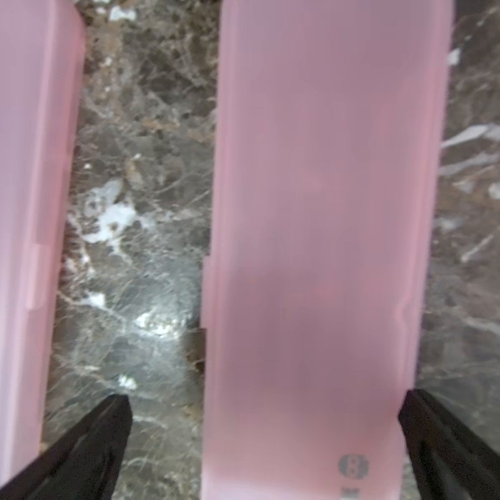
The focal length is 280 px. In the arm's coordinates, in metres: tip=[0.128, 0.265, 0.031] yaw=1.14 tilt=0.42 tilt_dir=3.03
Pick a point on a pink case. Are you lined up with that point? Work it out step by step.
Pink case: pixel (334, 70)
Spot straight below the gripper: (280, 375)
Gap right in the picture ≈ 0.020 m
Gap up in the picture ≈ 0.115 m
Picture right, in the arm's axes = (cos(yaw), sin(yaw)) = (cos(1.14), sin(1.14)) = (0.418, 0.909)
Picture up, in the arm's axes = (-sin(yaw), cos(yaw)) = (-0.909, 0.418)
Move = gap right × picture right + gap up × picture up = 0.020 × (0.418, 0.909) + 0.115 × (-0.909, 0.418) = (-0.096, 0.066) m
Goal = tip + move = (0.128, 0.265) + (-0.096, 0.066) = (0.032, 0.331) m
Length of the move = √((-0.096)² + 0.066²) = 0.116 m
Lined up (within 0.02 m)? 0.116 ≥ 0.02, so no
